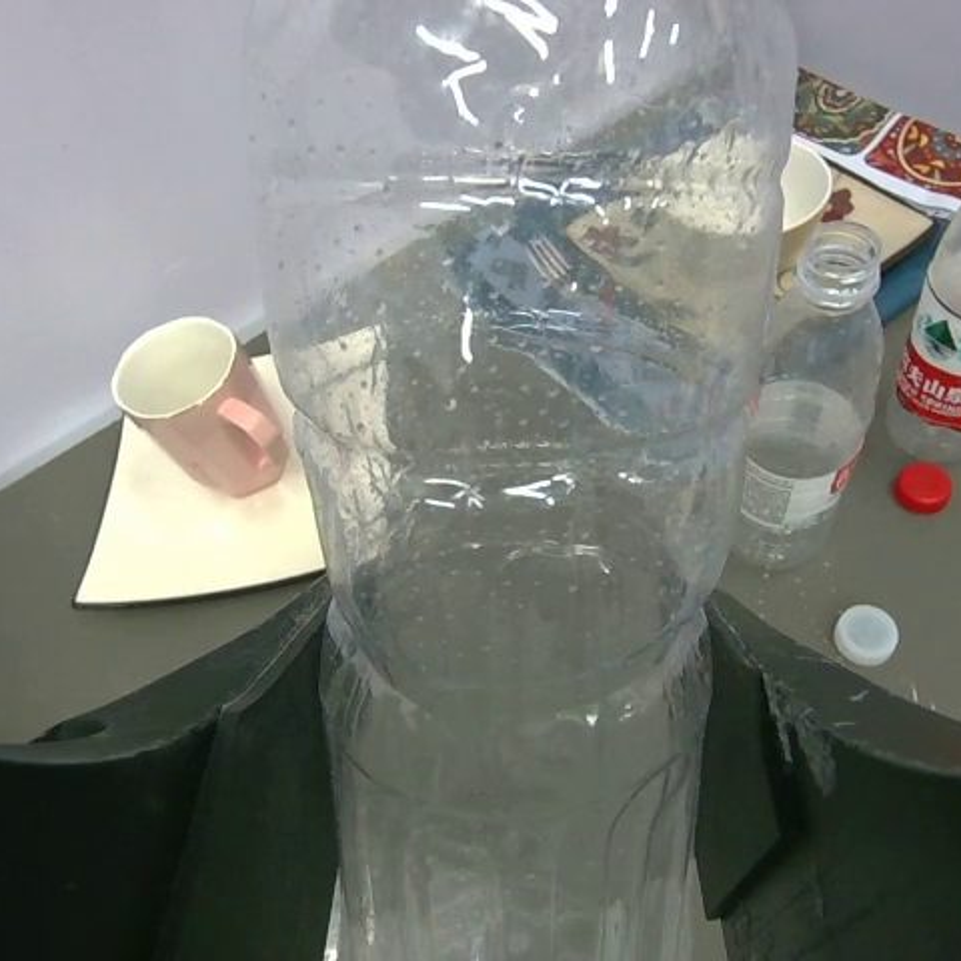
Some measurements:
Panning which way, left or right, would carry the red cap @ (923,489) out of view before it ever reaches the centre?
=> Left.
Using clock directions with 12 straight ahead, is the white cap @ (865,635) nearer 9 o'clock or 3 o'clock for someone in front of the camera facing it?
=> 9 o'clock.
